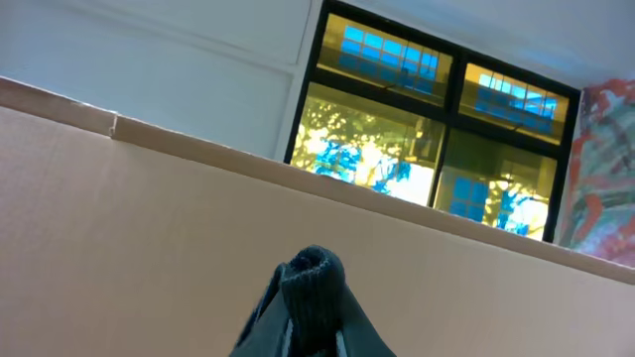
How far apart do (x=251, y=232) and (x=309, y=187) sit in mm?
106

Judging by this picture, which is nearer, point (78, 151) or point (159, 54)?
point (78, 151)

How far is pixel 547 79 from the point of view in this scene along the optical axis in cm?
273.6

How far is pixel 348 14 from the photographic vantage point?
7.914 ft

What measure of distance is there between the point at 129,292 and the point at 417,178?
95.32 inches

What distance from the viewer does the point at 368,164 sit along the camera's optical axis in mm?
2521

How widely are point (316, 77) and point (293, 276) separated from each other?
2.44 m

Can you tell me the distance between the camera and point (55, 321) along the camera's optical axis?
0.41 m

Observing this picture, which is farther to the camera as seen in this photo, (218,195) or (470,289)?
(470,289)

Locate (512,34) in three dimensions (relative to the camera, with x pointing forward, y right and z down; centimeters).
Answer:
(239.2, 145.9, -109.0)

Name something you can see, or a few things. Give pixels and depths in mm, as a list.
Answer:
- shirt [313,278]: 78 mm

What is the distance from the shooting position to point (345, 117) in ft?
8.08

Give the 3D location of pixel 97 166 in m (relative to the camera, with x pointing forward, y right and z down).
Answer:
(0.414, -0.286, -0.017)

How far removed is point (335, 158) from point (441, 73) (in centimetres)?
110.7

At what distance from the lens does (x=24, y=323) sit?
399mm

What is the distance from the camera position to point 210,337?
0.45 meters

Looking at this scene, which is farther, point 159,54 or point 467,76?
point 467,76

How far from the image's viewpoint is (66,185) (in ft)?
1.33
